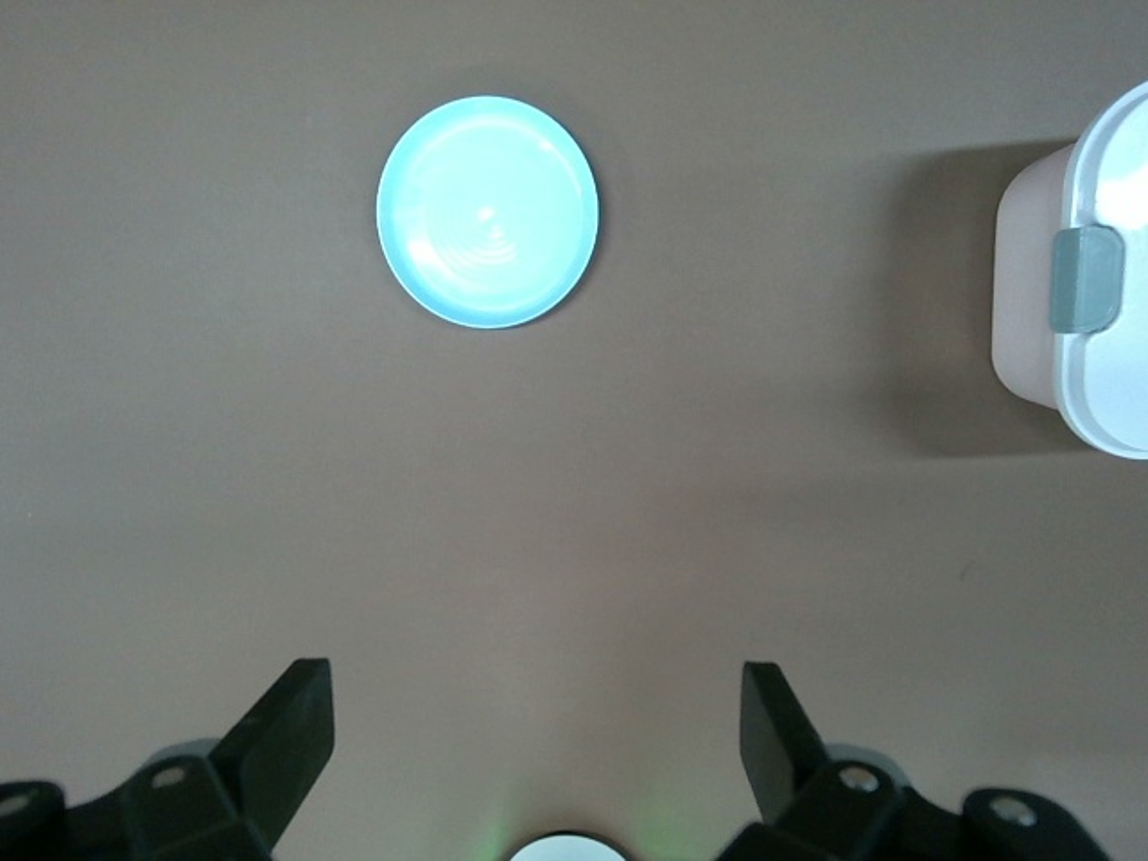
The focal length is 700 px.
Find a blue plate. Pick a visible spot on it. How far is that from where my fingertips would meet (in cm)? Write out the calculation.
Where the fingertips would meet: pixel (536, 701), depth ≈ 16.4 cm
Blue plate: pixel (488, 196), depth ≈ 58.1 cm
Ahead = object depth - fingertip depth = 58.1 - 16.4 = 41.7 cm
Right of the fingertips ≈ -6.6 cm
Down from the fingertips ≈ -26.5 cm
Total distance = √(ahead² + right² + down²) = √(41.7² + (-6.6)² + (-26.5)²) = 49.8 cm
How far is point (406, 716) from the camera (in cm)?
68.2
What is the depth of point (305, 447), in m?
0.636
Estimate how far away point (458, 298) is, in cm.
59.9
